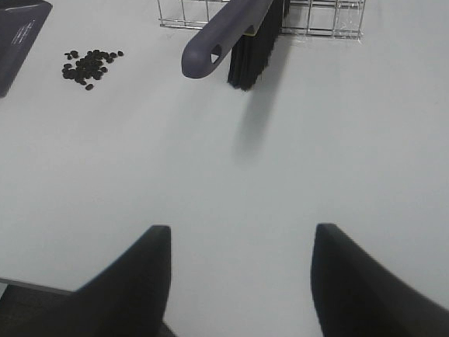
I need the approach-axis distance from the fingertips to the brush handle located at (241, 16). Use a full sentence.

The fingertips would come level with the brush handle located at (241, 16) after a forward move of 28.9 centimeters.

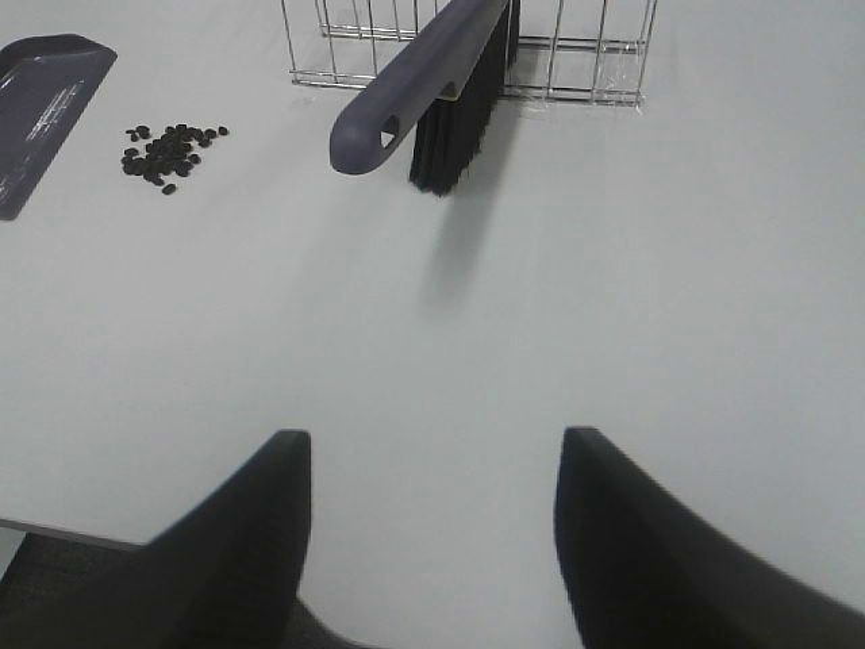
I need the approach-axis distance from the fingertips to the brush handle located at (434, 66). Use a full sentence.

The fingertips would come level with the brush handle located at (434, 66) after a forward move of 28.9 centimeters.

